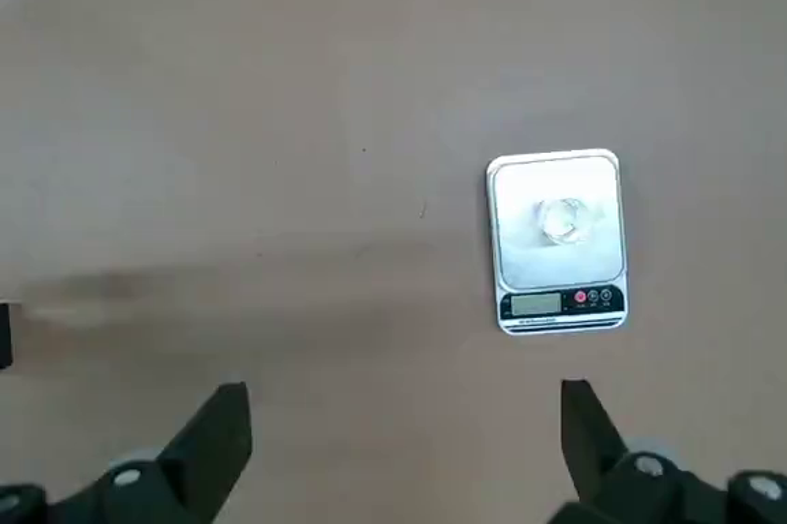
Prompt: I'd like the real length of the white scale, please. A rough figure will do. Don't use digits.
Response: Twenty centimetres

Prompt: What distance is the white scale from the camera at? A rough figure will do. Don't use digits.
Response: Fifty-eight centimetres

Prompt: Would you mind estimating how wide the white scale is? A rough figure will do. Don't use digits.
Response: Fourteen centimetres

